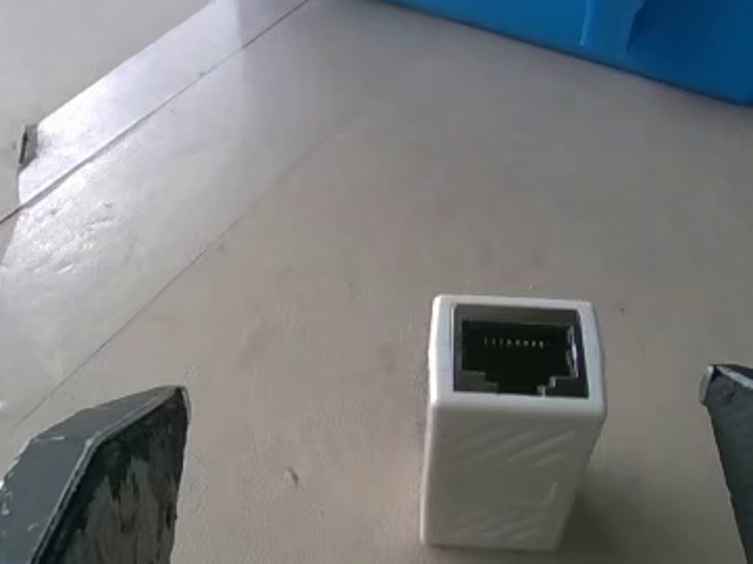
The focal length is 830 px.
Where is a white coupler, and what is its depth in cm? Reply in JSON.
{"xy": [514, 417], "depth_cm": 9.9}
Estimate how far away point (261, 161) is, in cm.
19.4
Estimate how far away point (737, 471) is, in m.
0.10
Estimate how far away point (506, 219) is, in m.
0.18
